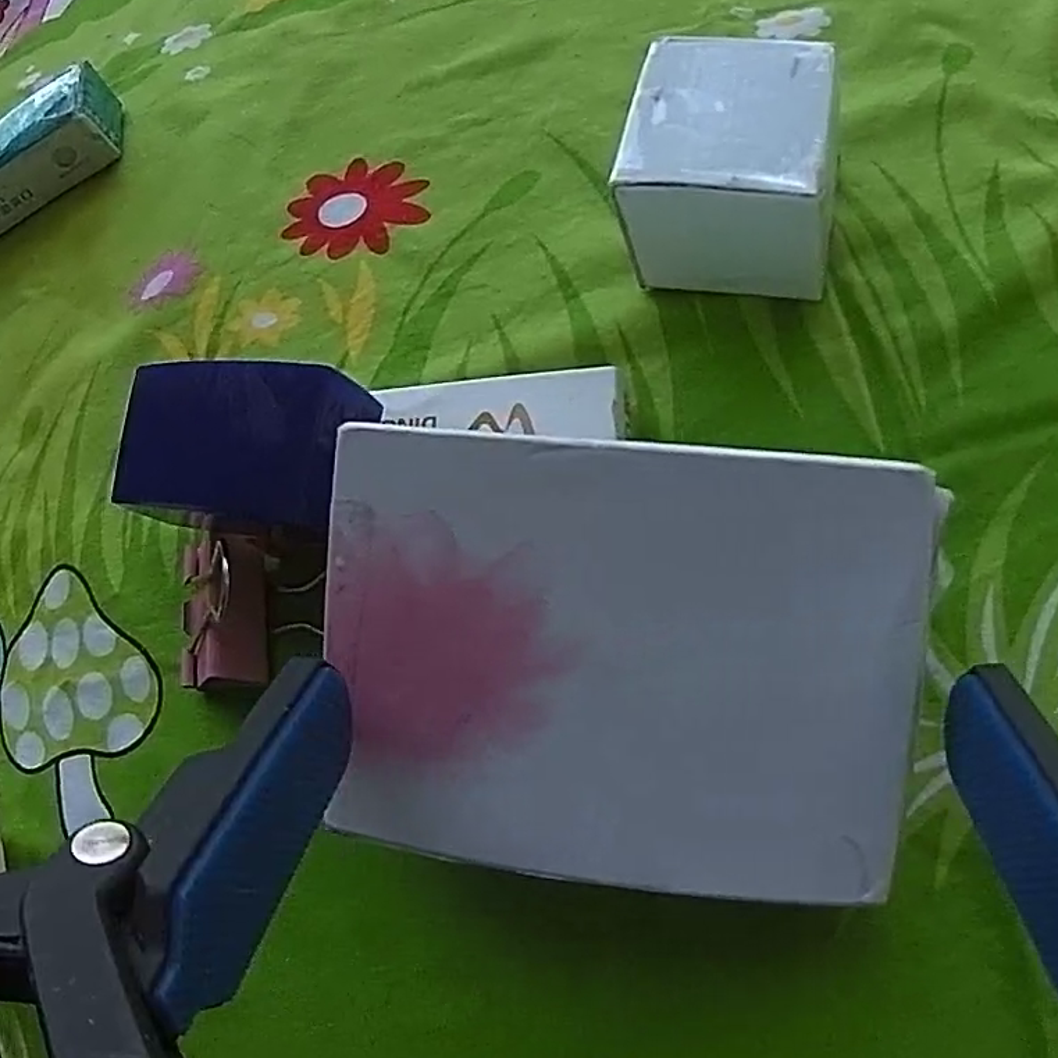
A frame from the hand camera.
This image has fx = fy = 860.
Quick one: depth of the teal box located at [60, 135]? I need it in cm. 21.0 cm
Please report the distance between the lens and the white cube-shaped box located at [725, 173]. I need it in cm. 15.2 cm
What's the white cube-shaped box located at [725, 173]'s width? I need it in cm. 4.1 cm
